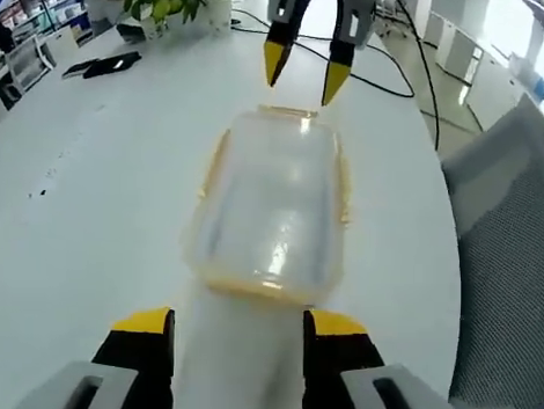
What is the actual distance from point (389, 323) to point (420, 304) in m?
0.045

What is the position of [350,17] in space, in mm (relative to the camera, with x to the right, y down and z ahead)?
(74, -158, 158)

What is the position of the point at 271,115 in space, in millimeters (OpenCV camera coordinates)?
(1, -130, 343)

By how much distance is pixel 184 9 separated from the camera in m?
0.432

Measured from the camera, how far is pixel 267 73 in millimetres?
219

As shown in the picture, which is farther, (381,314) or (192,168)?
(192,168)

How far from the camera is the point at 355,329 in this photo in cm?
8.1

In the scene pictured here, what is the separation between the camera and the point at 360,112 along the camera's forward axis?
0.362 metres

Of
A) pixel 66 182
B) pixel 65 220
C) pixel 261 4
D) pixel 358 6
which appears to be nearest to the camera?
pixel 358 6

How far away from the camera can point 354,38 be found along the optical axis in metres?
0.170

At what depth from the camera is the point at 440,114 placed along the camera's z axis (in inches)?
72.79

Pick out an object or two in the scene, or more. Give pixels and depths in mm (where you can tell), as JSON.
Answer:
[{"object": "clear plastic food container", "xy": [273, 202]}, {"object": "white table", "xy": [71, 213], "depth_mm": 237}]

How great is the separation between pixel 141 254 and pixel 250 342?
13.8 centimetres

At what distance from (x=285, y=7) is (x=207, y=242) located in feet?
0.788

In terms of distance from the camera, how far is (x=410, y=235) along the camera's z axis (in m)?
0.248

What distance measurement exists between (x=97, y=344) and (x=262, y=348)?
0.160m

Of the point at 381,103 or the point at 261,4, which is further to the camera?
the point at 261,4

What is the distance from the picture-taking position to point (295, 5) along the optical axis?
0.550 feet
